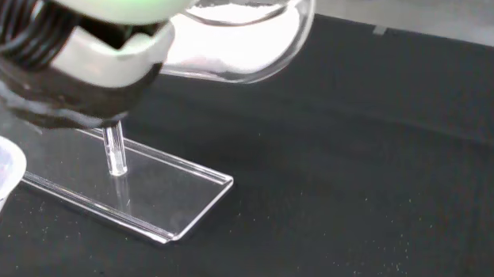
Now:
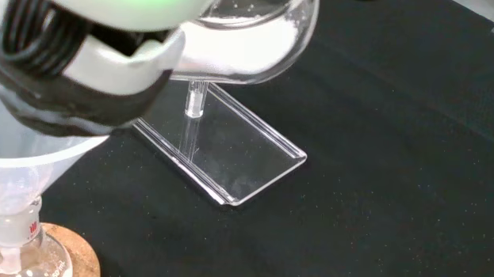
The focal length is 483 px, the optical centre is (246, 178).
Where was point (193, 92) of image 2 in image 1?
[111, 152]
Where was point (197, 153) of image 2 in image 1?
[129, 205]
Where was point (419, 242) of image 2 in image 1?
[352, 223]
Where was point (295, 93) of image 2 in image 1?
[210, 129]
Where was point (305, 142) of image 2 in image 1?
[229, 167]
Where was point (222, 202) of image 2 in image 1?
[164, 240]
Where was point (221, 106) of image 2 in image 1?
[143, 158]
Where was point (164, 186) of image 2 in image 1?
[105, 243]
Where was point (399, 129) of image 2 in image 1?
[310, 134]
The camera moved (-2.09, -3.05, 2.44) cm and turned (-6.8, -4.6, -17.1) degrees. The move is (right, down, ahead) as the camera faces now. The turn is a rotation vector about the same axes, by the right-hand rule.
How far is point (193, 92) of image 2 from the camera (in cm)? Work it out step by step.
Same point in image 1: (111, 152)
Lens distortion: small
With the camera's turn undone = (111, 152) rotated by (6.8, 4.6, 17.1) degrees = (171, 63)
Parallax in y = 63 − 92 = -29 px
Pixels from centre = 63 − 178 = -115 px
Depth = (focal length × move down − pixels from centre × move ahead) / parallax = (483 × (-3.05) − (-115) × 2.44) / (-29) = (-1473.15 − (-280.6)) / (-29) = -1192.55 / (-29) = 41.1 cm
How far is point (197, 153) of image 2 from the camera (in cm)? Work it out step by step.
Same point in image 1: (129, 205)
Lens distortion: small
With the camera's turn undone = (129, 205) rotated by (6.8, 4.6, 17.1) degrees = (174, 119)
Parallax in y = 119 − 153 = -34 px
Pixels from centre = 119 − 178 = -59 px
Depth = (focal length × move down − pixels from centre × move ahead) / parallax = (483 × (-3.05) − (-59) × 2.44) / (-34) = (-1473.15 − (-143.96)) / (-34) = -1329.19 / (-34) = 39.1 cm
